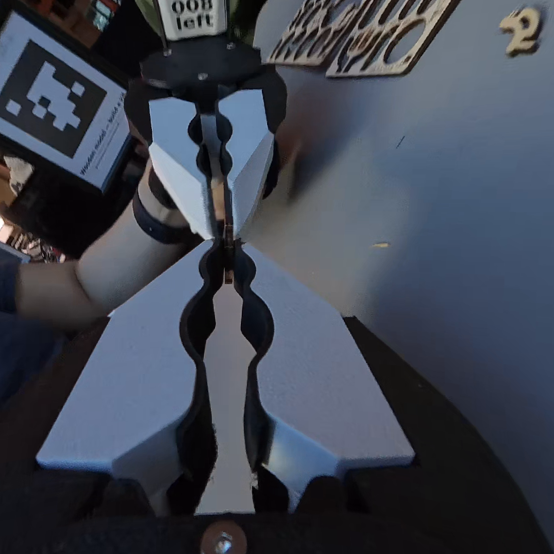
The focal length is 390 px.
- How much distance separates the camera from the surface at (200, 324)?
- Approximately 10.1 centimeters
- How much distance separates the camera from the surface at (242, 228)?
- Approximately 16.6 centimeters
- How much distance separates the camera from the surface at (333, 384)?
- Approximately 7.9 centimeters
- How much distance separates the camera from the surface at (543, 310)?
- Approximately 11.3 centimeters
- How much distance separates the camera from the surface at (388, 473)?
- Approximately 6.6 centimeters
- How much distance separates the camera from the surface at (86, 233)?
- Approximately 120.8 centimeters
